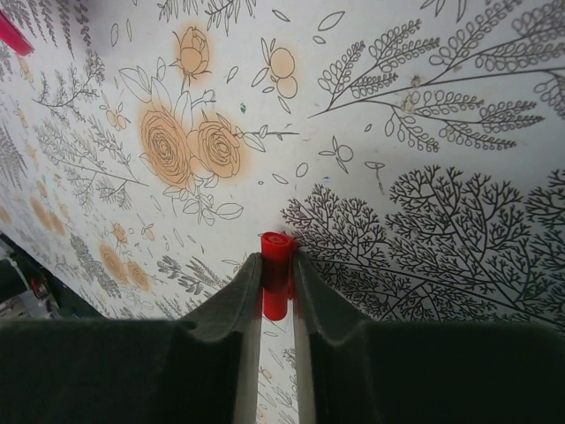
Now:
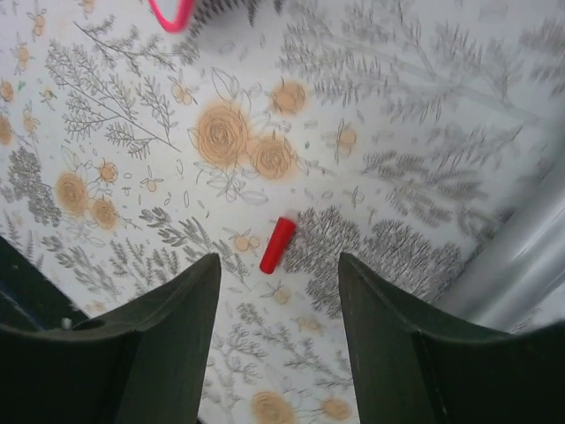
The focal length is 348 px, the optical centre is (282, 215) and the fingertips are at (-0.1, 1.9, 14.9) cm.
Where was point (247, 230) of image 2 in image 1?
[243, 256]
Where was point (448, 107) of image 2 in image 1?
out of view
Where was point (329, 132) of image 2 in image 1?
[258, 72]
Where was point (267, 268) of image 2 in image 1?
[273, 314]
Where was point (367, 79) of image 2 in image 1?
out of view
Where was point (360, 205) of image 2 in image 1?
[353, 166]
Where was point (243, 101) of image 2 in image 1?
[158, 91]
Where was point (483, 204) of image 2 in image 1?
out of view
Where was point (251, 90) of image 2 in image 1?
[158, 72]
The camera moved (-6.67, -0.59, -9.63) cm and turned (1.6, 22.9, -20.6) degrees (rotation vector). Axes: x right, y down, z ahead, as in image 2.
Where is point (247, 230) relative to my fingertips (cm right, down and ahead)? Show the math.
In image 1: (243, 256)
Lens distortion: small
With the camera's turn undone = (243, 256) rotated by (-1.6, -22.9, 20.6) degrees = (73, 226)
Parallax in x = 73 − 247 = -174 px
Pixels from centre = 73 − 282 = -209 px
Depth = (focal length × move right − pixels from centre × move ahead) / parallax = (348 × (-6.67) − (-209) × (-9.63)) / (-174) = (-2321.16 − 2012.67) / (-174) = -4333.83 / (-174) = 24.9 cm
Right of the camera = (x − centre x) × depth / focal length = (247 − 282) × 24.9 / 348 = -2.5 cm
Down from the camera = (y − centre y) × depth / focal length = (230 − 215) × 24.9 / 348 = 1.1 cm
Offset = (right, down, depth) − fingertips = (-2.5, 1.1, 24.9) − (-0.1, 1.9, 14.9) = (-2.4, -0.8, 10.0) cm
Between the fingers? no
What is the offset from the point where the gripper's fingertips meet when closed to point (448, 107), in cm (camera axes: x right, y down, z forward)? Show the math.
In image 1: out of view, so can't triangulate
Depth by eye ≈ 18.3 cm
Right of the camera = (x − centre x) × depth / focal length = (448 − 282) × 18.3 / 348 = 8.7 cm
Down from the camera = (y − centre y) × depth / focal length = (107 − 215) × 18.3 / 348 = -5.7 cm
Offset = (right, down, depth) − fingertips = (8.7, -5.7, 18.3) − (-0.1, 1.9, 14.9) = (8.8, -7.6, 3.4) cm
Between the fingers? no
